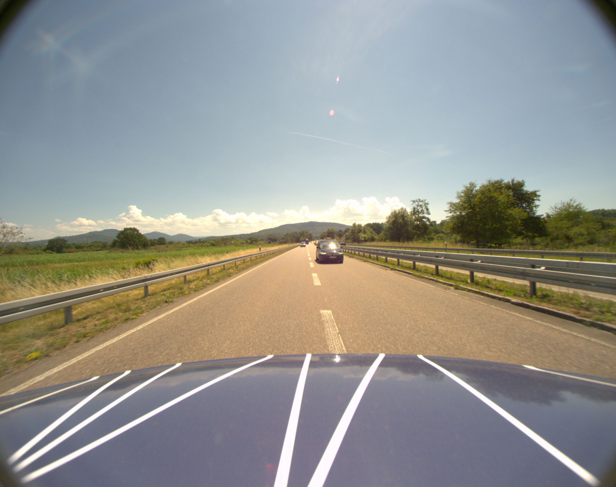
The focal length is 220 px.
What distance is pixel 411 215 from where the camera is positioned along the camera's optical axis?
6378 cm

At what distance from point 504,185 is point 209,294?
5649 cm

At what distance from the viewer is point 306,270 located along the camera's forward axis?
514 inches

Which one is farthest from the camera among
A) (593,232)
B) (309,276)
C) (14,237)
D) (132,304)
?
(593,232)

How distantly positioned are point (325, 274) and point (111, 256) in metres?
58.2

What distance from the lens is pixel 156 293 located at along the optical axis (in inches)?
294

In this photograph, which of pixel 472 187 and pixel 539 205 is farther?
pixel 539 205

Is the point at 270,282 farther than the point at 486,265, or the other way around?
the point at 270,282

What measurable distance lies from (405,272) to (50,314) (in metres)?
11.5

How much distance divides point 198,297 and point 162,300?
98cm

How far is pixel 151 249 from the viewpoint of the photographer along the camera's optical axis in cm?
6186

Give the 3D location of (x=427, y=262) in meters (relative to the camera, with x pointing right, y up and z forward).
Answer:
(5.29, -0.76, 9.68)

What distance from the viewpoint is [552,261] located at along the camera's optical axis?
14961 millimetres

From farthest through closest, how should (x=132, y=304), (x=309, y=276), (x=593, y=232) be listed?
(x=593, y=232) > (x=309, y=276) > (x=132, y=304)

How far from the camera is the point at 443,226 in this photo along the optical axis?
3185 cm

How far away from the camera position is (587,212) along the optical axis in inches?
1736

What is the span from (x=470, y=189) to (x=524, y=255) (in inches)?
686

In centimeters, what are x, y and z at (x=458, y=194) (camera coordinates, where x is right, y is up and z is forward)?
(2293, 786, 3327)

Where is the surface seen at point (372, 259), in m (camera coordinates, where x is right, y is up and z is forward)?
(5.18, -1.13, 17.85)

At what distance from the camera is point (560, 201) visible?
46758mm

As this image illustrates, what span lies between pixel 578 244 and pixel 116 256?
8989 centimetres

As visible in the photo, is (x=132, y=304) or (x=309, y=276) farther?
(x=309, y=276)

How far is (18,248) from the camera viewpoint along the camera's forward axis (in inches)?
543
